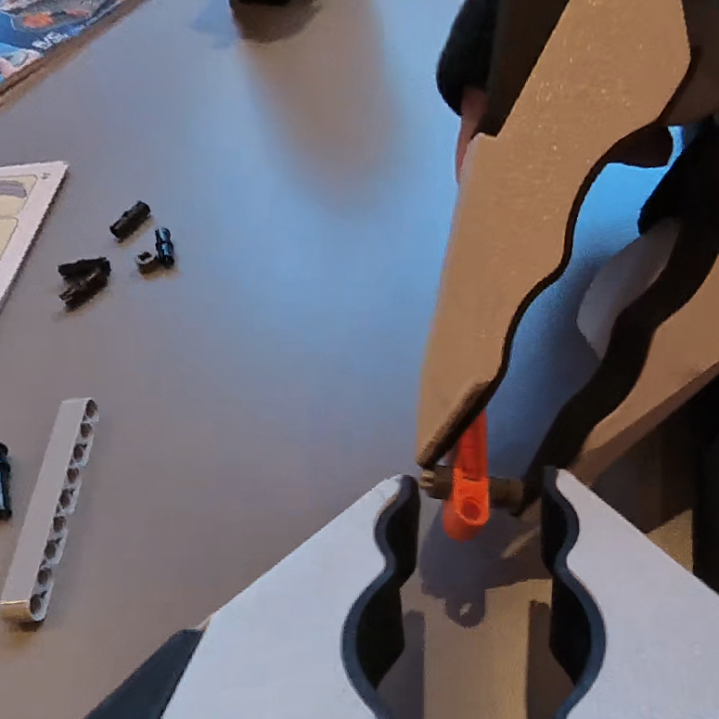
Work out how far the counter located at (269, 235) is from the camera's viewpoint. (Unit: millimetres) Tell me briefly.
The depth is 288 mm.
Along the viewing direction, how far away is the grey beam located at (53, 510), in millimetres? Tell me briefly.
I'd say 213 mm.
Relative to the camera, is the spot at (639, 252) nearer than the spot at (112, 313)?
yes
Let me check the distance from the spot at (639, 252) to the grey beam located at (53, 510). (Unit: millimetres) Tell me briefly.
Best guess: 168 mm.
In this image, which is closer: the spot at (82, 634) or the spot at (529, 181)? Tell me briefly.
The spot at (529, 181), by the look of it.
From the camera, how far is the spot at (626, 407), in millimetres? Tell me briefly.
Around 151 mm.
